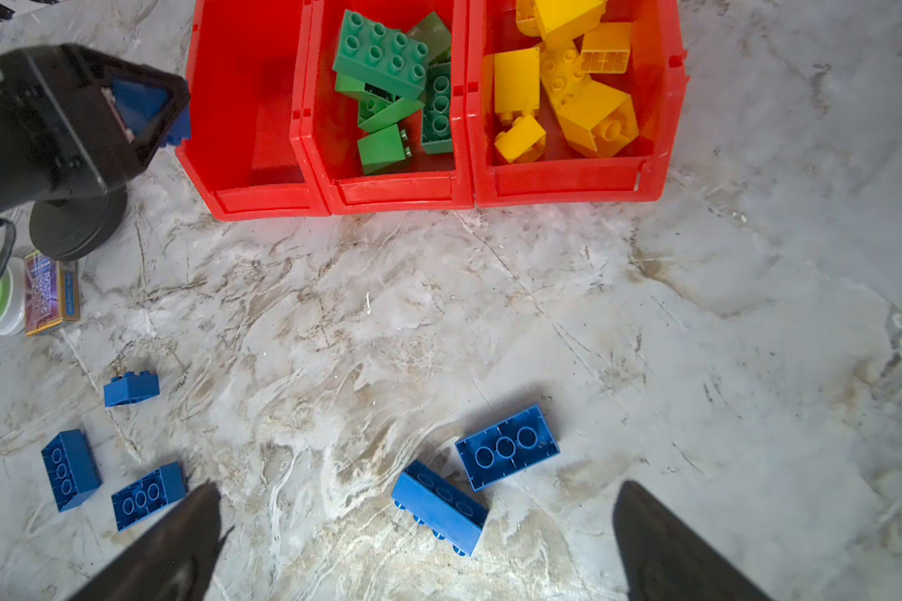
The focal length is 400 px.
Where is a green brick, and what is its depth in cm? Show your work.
Location: (381, 57)
Edge pixels: (339, 39), (425, 74)
Span in pixels = sqrt((425 - 339)^2 + (74 - 39)^2) = 93 px
Physical span: about 6.2 cm
Distance = focal length * physical span / span in pixels = 400 * 6.2 / 93 = 26.7 cm
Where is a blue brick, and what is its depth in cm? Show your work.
Location: (71, 467)
Edge pixels: (58, 434), (82, 502)
Span in pixels = sqrt((82 - 58)^2 + (502 - 434)^2) = 72 px
Physical span: about 6.8 cm
Distance = focal length * physical span / span in pixels = 400 * 6.8 / 72 = 37.8 cm
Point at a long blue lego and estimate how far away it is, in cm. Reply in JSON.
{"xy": [135, 387], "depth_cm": 37.8}
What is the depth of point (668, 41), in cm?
22.3
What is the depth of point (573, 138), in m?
0.287
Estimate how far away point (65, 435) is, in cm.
40.4
